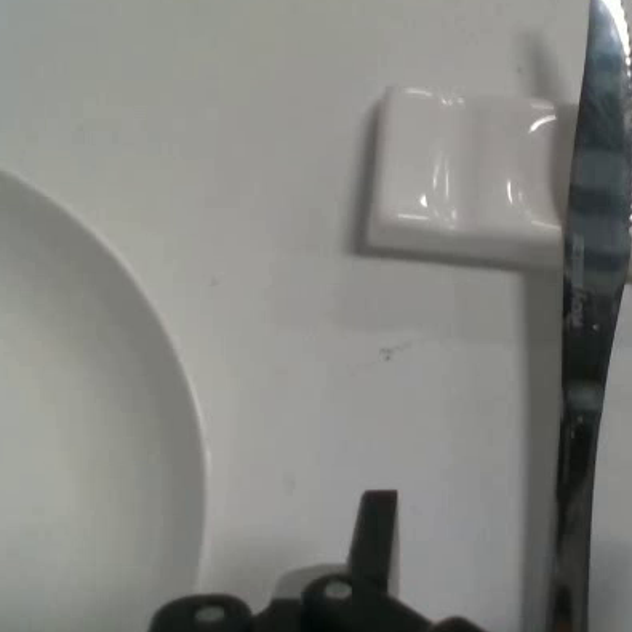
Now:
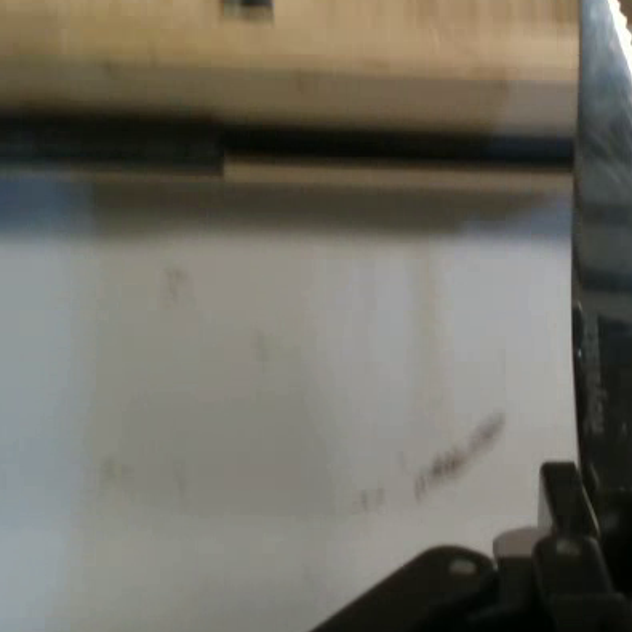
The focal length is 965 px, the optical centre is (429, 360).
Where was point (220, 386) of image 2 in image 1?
out of view
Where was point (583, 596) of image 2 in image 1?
on the gripper
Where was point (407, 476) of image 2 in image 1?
out of view
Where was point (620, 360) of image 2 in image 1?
moved
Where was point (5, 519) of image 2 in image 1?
out of view
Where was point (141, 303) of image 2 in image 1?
out of view
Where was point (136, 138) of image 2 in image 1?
out of view
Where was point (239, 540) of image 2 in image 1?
out of view
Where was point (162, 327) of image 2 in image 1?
out of view
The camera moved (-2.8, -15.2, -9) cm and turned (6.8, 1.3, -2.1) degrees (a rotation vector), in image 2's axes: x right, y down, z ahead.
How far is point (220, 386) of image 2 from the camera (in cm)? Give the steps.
In image 1: out of view, so can't triangulate
Depth ≈ 36.1 cm
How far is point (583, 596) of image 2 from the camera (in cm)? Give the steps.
In image 1: it moves with the camera, so can't triangulate
Depth ≈ 12.0 cm
